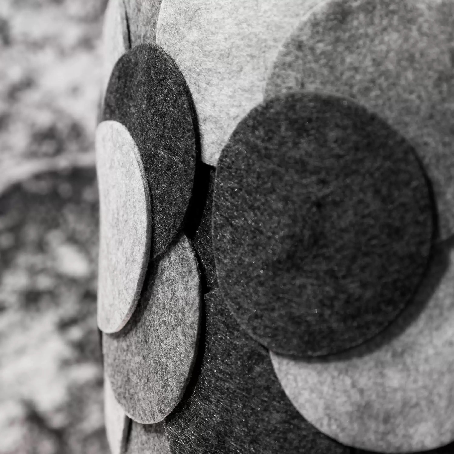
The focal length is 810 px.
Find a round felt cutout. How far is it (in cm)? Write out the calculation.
Pixel: (318, 224)
Edges: (318, 95), (319, 354)
Apparent size = √((319 - 318)² + (354 - 95)²) = 259 px
True size ≈ 5.8 cm
Distance = focal length · true size / apparent size = 810 · 5.8 / 259 = 18.1 cm
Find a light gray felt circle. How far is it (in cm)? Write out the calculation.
Pixel: (121, 226)
Edges: (119, 329), (121, 124)
Apparent size = √((121 - 119)² + (329 - 124)²) = 205 px
True size ≈ 5.8 cm
Distance = focal length · true size / apparent size = 810 · 5.8 / 205 = 22.9 cm
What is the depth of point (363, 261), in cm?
17.9
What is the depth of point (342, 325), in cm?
18.2
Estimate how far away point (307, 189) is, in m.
0.181
